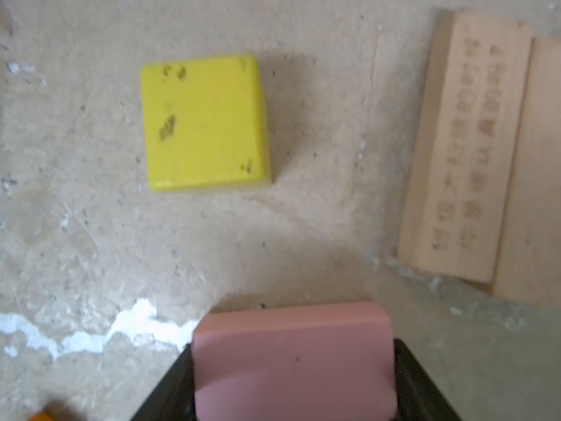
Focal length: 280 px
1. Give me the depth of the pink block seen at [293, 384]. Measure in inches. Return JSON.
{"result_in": 3.3}
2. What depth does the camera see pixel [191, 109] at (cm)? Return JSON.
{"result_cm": 6.9}
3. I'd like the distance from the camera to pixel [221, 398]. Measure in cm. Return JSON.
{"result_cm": 8.4}
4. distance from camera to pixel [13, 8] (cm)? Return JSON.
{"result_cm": 10.0}
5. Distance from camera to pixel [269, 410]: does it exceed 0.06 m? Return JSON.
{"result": true}
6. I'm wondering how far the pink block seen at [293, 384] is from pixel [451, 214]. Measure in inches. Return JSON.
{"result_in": 2.6}
